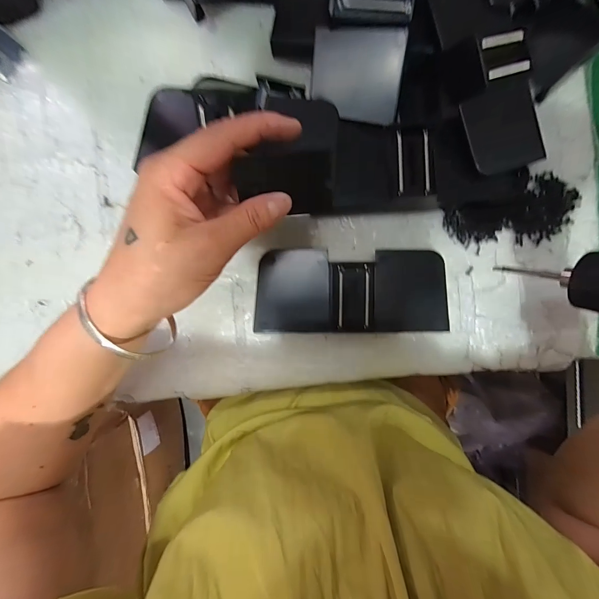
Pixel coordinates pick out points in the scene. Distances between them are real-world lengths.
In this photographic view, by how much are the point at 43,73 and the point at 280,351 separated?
1.058 ft

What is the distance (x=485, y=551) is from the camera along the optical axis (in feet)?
0.507

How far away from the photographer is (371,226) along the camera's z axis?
281mm

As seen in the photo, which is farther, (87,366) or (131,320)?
(87,366)

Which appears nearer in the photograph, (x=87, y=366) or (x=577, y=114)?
(x=87, y=366)

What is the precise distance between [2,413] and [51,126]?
0.800 feet

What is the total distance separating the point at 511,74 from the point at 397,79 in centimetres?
8.5

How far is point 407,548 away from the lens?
160mm

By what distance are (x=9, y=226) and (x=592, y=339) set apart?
54.6cm

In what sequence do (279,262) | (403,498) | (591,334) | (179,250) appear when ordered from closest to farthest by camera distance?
(179,250)
(403,498)
(279,262)
(591,334)

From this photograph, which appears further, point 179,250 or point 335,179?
point 335,179

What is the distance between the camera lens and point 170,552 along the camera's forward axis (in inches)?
6.69

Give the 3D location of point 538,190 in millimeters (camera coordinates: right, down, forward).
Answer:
(216, -98, 279)

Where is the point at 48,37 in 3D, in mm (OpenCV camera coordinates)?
(-219, -229, 270)

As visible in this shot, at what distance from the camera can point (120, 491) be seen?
0.732 metres

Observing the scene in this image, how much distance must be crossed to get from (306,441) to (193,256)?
0.581 feet

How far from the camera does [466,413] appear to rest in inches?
30.73

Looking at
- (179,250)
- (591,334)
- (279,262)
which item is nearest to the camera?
(179,250)

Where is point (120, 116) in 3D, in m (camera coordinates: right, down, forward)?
(-0.157, -0.161, 0.272)

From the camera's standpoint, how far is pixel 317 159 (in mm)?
260

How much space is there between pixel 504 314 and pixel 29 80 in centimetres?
47.1

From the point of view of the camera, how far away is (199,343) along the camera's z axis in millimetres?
284

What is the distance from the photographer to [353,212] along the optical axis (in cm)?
28.1
